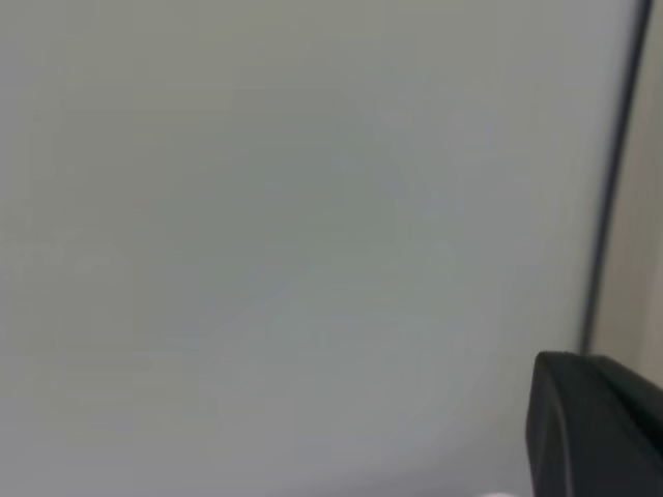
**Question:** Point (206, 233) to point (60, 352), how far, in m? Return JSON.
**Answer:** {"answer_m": 0.17}

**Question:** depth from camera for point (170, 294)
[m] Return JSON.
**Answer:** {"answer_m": 0.59}

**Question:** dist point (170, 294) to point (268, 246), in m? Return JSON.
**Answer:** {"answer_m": 0.10}

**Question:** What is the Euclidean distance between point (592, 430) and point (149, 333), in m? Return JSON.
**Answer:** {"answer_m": 0.55}

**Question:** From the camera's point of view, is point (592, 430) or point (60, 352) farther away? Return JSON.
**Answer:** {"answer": "point (60, 352)"}

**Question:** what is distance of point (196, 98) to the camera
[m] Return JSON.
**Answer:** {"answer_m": 0.54}

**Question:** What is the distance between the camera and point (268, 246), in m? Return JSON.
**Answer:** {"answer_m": 0.61}

